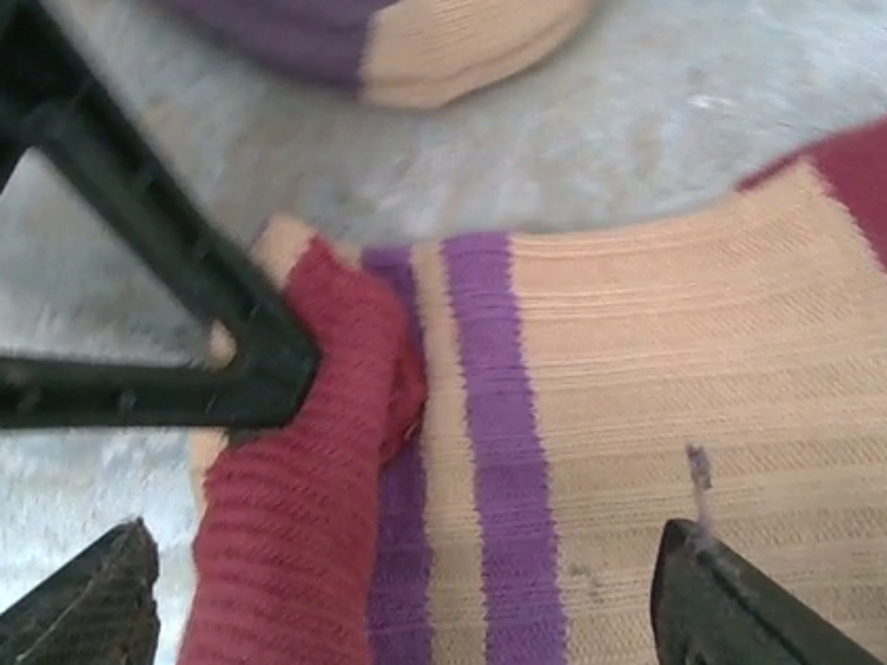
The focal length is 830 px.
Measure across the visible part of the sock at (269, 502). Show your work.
Real size ≈ 2.9 cm
Endpoints: (201, 492), (376, 520)
Size in pixels = sqrt((376 - 201)^2 + (520 - 492)^2) = 177 px
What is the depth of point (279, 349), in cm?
13.9
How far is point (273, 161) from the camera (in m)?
0.19
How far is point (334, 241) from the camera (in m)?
0.18
